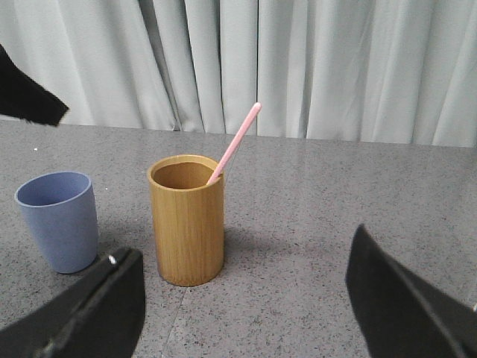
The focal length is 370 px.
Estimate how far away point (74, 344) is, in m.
0.073
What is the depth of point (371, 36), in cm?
70.2
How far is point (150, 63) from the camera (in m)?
0.757
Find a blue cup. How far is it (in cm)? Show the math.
Pixel: (65, 240)
Opposite edges: (46, 175), (88, 265)
Apparent size = sqrt((88 - 46)**2 + (265 - 175)**2) = 99 px
Real size ~ 11.9 cm
Distance = focal length * real size / apparent size = 370 * 11.9 / 99 = 44.5 cm
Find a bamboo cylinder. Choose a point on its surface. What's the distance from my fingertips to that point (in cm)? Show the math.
Where the fingertips would meet: pixel (245, 271), depth ~ 11.7 cm
Bamboo cylinder: pixel (188, 206), depth ~ 37.0 cm
Ahead = object depth - fingertip depth = 37.0 - 11.7 = 25.3 cm
Right of the fingertips ~ -5.1 cm
Down from the fingertips ~ 0.5 cm
Distance = sqrt(ahead**2 + right**2 + down**2) = sqrt(25.3**2 + (-5.1)**2 + 0.5**2) = 25.8 cm
